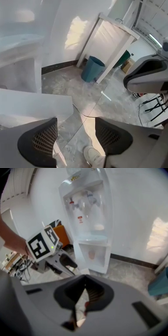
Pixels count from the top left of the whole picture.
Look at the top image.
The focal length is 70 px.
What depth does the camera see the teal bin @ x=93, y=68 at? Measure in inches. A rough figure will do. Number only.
28
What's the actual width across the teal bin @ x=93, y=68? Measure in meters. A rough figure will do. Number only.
0.19
